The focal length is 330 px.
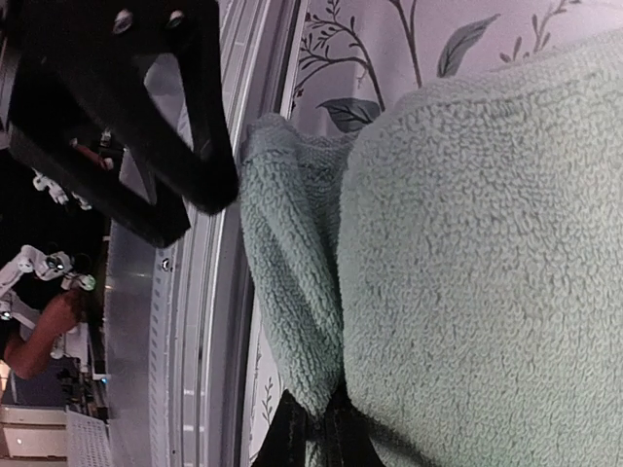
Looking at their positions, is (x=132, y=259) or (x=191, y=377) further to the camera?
(x=132, y=259)

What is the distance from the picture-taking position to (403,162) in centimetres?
7.8

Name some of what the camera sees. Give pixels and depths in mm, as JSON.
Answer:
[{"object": "sage green towel", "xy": [467, 244], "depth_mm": 68}]

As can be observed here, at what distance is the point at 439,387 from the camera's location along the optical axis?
0.227ft

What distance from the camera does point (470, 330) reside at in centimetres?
6.6

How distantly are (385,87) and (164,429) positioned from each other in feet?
0.944

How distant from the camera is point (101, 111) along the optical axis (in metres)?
0.068

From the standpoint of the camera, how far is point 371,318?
82 mm

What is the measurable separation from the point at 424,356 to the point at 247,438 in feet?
0.481

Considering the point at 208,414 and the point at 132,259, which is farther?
the point at 132,259

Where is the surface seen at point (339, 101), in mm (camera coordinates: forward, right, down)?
(119, 10, -49)

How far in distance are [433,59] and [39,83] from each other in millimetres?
127

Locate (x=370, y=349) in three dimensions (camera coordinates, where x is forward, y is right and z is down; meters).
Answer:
(0.082, 0.015, 0.031)

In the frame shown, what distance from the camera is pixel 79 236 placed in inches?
30.46

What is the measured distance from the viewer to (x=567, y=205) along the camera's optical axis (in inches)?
2.14

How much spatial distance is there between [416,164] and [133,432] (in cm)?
44.4

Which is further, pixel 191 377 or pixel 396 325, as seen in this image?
pixel 191 377

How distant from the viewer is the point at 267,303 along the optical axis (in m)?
0.089
